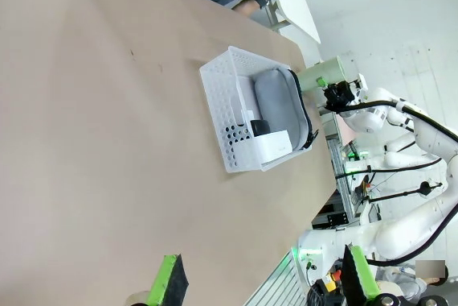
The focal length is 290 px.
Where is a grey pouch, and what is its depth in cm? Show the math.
Position in the image: (277, 86)
Edge pixels: (268, 70), (299, 149)
Size in pixels = √((299 - 268)² + (149 - 70)²) = 85 px
True size ≈ 18.9 cm
Depth = focal length × true size / size in pixels = 290 × 18.9 / 85 = 64.5 cm
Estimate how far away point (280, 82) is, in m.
0.623
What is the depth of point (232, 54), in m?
0.447
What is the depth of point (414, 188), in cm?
246.6
